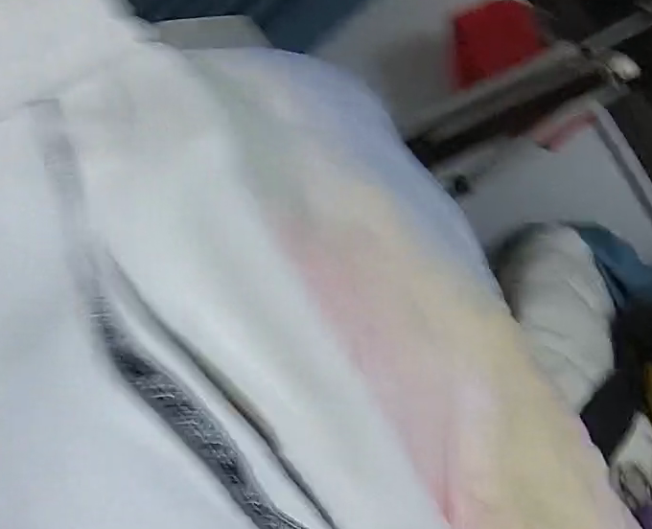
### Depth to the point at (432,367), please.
Roughly 50.7 cm.

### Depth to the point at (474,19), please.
Roughly 144.5 cm.

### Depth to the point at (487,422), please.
Roughly 55.4 cm.

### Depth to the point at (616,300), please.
Roughly 148.9 cm.

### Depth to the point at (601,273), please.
Roughly 149.3 cm.

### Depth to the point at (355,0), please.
Roughly 170.1 cm.

